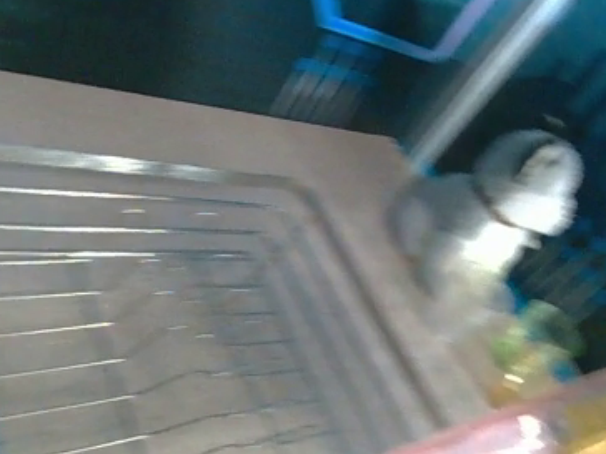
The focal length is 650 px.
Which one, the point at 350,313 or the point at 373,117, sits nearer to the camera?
the point at 350,313

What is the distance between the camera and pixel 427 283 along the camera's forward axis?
2.521ft

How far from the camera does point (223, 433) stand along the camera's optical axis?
49.7 centimetres

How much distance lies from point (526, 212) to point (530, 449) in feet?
1.877

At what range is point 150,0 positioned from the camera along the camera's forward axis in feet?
2.202

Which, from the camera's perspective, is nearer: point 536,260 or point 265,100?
point 265,100

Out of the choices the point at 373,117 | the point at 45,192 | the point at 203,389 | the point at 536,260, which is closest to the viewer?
the point at 203,389

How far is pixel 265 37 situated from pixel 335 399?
42.8 centimetres

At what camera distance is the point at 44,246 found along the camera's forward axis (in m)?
0.533

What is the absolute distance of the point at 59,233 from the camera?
21.67 inches

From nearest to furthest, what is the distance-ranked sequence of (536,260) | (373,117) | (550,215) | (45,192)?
1. (45,192)
2. (550,215)
3. (536,260)
4. (373,117)

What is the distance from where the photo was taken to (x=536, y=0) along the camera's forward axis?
0.882 meters

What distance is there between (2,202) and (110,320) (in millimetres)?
135

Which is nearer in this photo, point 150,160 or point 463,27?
point 150,160

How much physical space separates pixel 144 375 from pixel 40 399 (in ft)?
0.259

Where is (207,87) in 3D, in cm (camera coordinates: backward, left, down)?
(-78.8, 11.2, -16.5)

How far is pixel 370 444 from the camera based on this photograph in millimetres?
565

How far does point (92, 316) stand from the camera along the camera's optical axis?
51.0 cm

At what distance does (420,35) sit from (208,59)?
11.70 inches

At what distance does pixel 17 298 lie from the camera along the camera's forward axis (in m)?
0.488

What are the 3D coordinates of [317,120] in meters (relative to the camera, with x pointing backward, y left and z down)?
(-0.917, -0.021, -0.148)

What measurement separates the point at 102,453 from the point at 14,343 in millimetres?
100

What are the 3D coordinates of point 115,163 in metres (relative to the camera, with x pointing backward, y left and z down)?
(-0.640, 0.180, -0.060)
